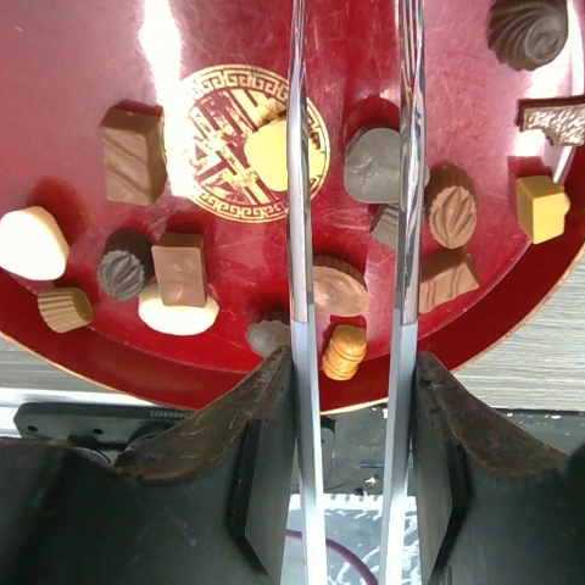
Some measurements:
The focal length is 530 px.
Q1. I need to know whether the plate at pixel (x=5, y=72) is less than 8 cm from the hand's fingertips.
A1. no

